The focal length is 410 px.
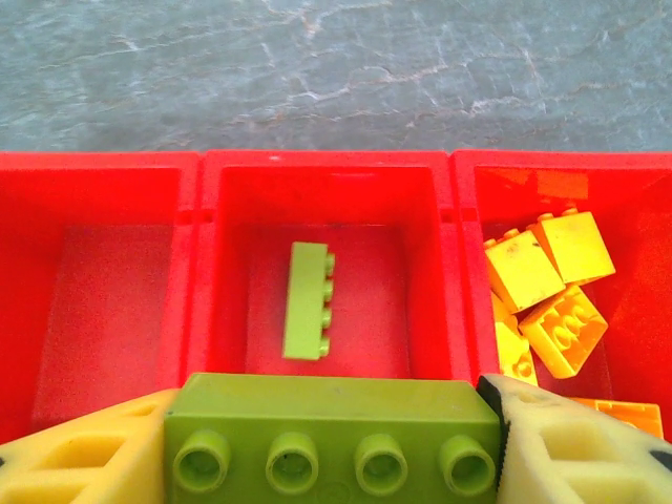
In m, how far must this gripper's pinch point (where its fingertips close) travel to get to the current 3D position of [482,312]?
0.107

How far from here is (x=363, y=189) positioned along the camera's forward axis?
21.8 cm

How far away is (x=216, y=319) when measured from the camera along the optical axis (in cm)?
18.5

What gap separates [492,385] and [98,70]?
343 mm

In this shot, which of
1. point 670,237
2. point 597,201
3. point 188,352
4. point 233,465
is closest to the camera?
point 233,465

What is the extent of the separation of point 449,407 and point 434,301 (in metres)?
0.123

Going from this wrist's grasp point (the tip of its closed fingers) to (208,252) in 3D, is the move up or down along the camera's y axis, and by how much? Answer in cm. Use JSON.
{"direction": "up", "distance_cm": 3.5}

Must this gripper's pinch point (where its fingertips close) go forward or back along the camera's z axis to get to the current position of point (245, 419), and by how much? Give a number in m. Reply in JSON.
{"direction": "back", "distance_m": 0.024}

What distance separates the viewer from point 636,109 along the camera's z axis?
11.91 inches

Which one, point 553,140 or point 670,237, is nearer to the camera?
point 670,237

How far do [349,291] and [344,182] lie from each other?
7.7 cm

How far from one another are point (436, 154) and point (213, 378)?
15.8 centimetres

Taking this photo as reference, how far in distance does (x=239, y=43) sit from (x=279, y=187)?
0.165 meters

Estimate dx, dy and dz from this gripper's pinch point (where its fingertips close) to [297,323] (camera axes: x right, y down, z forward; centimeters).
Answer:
(-1.9, 0.3, 12.6)

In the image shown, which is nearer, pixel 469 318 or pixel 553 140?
pixel 469 318

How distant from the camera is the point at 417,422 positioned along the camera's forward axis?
0.071 meters

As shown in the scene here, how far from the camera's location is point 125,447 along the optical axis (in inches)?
2.54

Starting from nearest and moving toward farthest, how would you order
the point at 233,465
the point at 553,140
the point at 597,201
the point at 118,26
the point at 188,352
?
the point at 233,465 → the point at 188,352 → the point at 597,201 → the point at 553,140 → the point at 118,26

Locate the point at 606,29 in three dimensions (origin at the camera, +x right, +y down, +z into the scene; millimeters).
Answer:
(217, -176, 323)

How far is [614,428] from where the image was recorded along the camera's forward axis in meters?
0.066

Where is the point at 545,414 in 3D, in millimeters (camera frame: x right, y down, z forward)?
(38, 28, 72)

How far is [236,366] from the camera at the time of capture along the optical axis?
8.75 inches

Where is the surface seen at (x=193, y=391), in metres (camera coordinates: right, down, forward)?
(-0.026, 0.026, 0.078)

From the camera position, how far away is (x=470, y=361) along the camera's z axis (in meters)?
0.174

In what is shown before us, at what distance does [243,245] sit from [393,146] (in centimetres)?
12.9

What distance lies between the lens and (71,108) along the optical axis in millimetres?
295

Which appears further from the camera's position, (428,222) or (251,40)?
(251,40)
